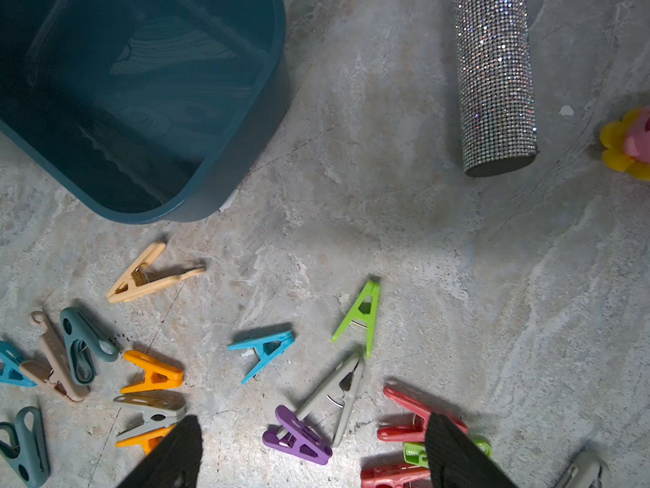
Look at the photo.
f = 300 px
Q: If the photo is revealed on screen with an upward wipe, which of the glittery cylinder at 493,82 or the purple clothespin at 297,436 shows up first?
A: the purple clothespin
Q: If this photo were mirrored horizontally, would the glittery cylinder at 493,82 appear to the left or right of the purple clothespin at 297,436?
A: left
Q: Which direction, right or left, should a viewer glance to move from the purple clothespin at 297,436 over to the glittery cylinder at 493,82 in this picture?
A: right
